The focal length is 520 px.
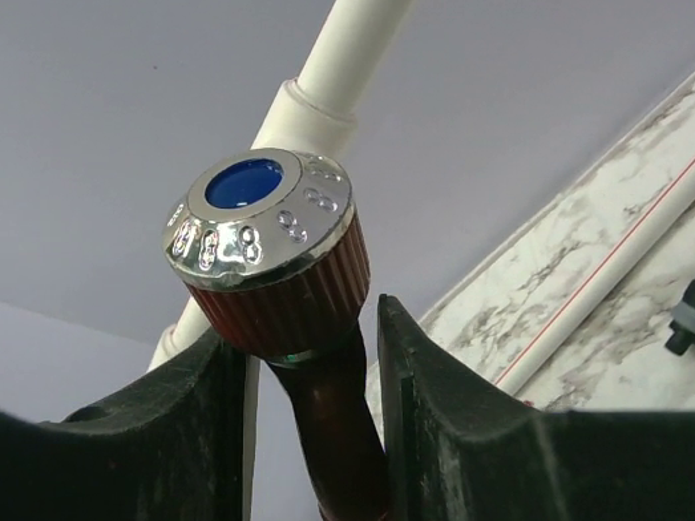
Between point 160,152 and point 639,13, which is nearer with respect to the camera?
point 639,13

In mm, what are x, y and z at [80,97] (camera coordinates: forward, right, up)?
(565, -296, 180)

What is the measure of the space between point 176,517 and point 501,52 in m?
0.547

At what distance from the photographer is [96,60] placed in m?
0.531

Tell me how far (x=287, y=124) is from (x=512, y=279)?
1.809 feet

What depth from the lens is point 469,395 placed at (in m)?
0.081

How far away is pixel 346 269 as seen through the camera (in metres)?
0.100

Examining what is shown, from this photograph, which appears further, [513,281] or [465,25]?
[513,281]

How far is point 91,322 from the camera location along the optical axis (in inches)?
35.41

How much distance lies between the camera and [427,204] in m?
0.684

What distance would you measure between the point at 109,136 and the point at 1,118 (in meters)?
0.123

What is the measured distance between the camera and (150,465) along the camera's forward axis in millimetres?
61

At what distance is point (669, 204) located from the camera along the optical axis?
48.8cm

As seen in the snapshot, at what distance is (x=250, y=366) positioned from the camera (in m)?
0.120

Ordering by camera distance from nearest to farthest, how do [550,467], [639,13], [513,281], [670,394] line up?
[550,467]
[670,394]
[639,13]
[513,281]

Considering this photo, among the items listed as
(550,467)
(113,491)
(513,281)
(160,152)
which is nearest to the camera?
(550,467)

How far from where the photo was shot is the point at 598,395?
49.5 centimetres

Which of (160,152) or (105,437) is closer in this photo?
(105,437)

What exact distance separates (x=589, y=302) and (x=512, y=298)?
133 mm

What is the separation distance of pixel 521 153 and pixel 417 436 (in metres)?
0.600

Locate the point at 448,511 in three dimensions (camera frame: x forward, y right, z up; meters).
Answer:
(0.061, 0.012, -0.029)

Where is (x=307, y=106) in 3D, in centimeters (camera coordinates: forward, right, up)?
(18.5, -1.4, 5.5)

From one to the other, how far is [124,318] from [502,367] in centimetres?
62.5
